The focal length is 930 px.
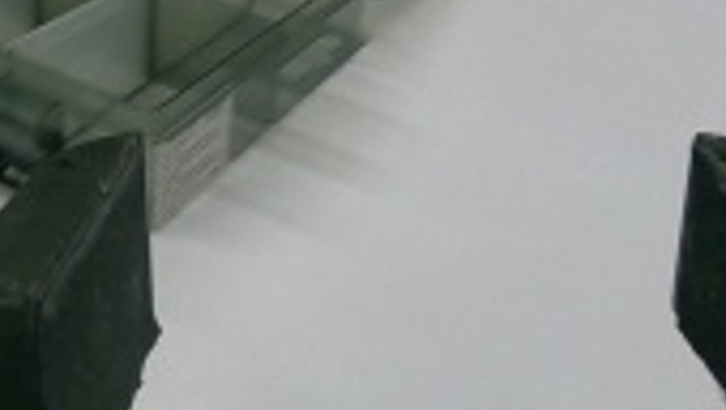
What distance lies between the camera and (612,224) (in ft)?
0.955

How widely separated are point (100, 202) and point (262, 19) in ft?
0.715

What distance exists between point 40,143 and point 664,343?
173mm

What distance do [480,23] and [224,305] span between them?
0.195 m

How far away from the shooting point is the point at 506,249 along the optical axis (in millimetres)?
274

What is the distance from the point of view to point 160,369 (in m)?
0.221

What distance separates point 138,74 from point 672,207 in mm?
179

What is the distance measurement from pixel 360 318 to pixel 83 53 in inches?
4.42

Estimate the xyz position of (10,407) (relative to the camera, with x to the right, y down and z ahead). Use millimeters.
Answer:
(-26, 15, 69)

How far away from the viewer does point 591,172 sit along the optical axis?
0.311 m

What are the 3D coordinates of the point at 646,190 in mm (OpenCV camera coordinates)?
(93, -5, 309)

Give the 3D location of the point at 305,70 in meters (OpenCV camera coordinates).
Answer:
(-0.019, -0.043, 0.296)

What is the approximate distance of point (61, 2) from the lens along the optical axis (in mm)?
309

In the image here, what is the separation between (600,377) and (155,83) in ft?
0.547

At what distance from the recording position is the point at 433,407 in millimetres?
226

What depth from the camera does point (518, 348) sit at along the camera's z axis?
245 millimetres

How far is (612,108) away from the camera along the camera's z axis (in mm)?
346

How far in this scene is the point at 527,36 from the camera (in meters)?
0.380
